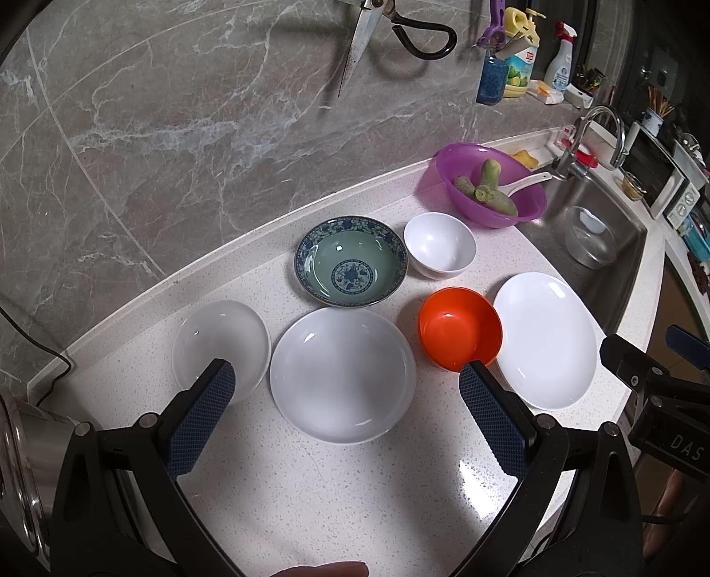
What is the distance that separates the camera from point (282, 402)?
1.058ft

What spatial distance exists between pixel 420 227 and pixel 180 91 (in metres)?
0.40

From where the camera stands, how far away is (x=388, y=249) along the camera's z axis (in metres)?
0.40

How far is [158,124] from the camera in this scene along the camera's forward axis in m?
0.19

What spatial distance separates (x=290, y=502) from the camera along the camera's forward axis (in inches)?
9.96

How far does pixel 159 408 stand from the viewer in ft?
1.01

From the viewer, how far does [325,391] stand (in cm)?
33.0

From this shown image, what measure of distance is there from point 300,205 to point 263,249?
0.09m

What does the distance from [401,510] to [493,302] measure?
32.9 cm

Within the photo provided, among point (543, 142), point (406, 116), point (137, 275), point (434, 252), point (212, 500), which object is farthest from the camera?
point (543, 142)

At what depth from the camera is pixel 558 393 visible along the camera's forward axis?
0.30 meters

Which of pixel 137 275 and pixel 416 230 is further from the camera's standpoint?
pixel 416 230

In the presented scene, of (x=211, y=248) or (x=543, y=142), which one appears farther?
(x=543, y=142)

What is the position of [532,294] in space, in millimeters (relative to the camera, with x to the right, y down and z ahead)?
(319, 14, 393)

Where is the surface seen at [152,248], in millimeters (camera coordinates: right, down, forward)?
(-263, -50, 296)

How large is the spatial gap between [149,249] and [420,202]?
1.548 feet

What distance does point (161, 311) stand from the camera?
1.203 feet
